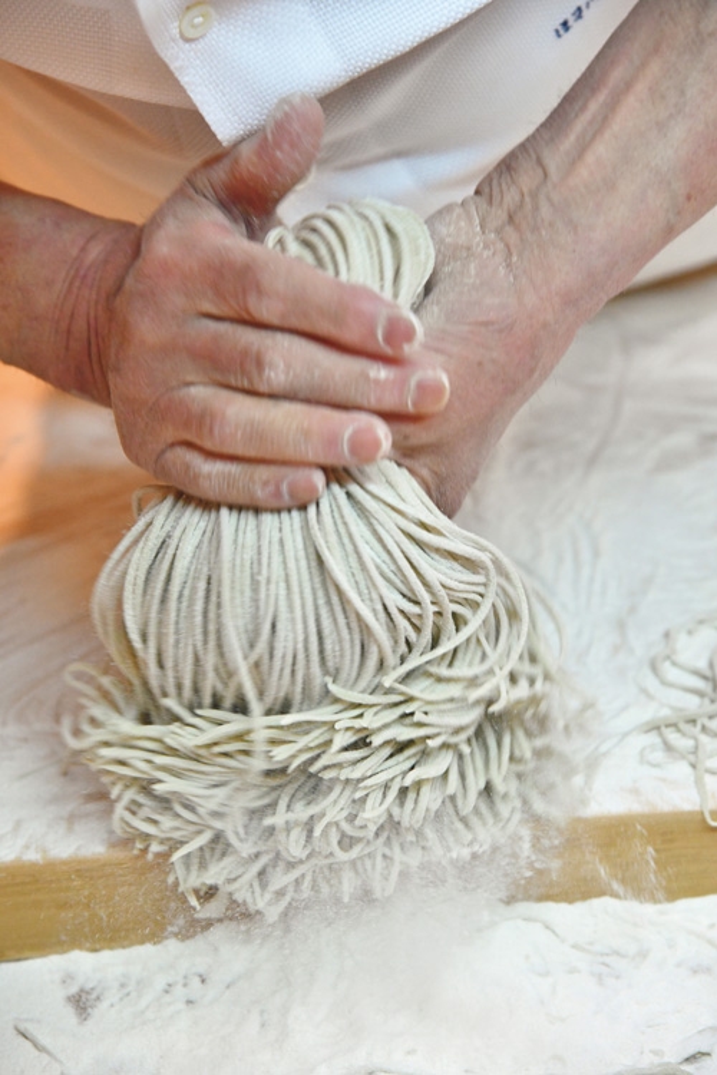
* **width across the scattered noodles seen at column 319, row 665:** 0.155m
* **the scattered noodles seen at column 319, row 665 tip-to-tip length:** 0.240m
